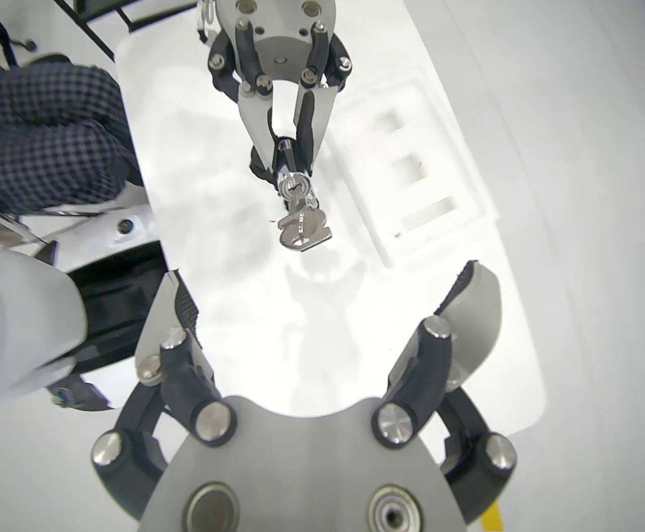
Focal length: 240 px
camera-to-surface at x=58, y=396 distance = 63.3 cm
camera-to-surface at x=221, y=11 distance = 13.1 cm
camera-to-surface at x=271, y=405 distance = 42.6 cm
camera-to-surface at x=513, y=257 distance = 103.9 cm
